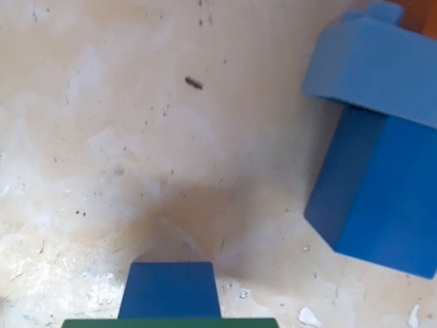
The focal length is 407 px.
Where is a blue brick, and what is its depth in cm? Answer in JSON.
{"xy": [170, 290], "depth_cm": 13.9}
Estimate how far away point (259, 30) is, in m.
0.134
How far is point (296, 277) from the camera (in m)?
0.158
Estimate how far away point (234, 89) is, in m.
0.139
